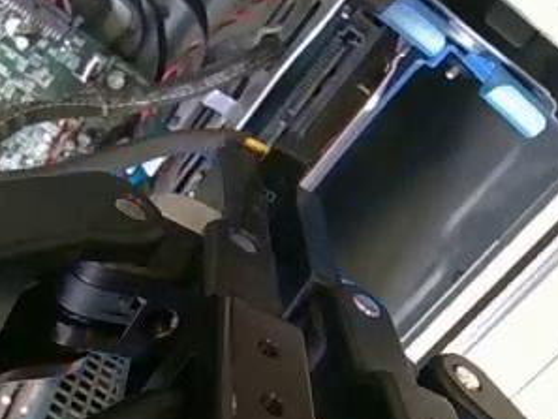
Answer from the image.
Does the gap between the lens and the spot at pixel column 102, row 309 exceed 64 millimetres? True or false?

true

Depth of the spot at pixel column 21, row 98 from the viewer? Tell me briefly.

Depth: 316 millimetres.

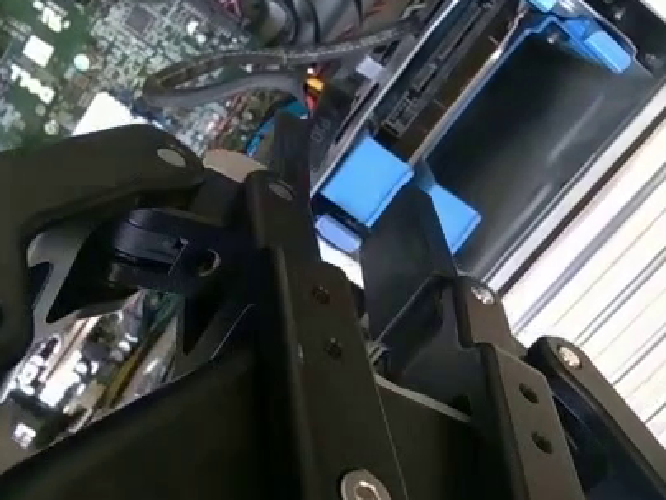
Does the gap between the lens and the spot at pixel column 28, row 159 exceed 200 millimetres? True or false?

false

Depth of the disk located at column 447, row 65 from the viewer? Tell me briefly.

Depth: 218 millimetres.

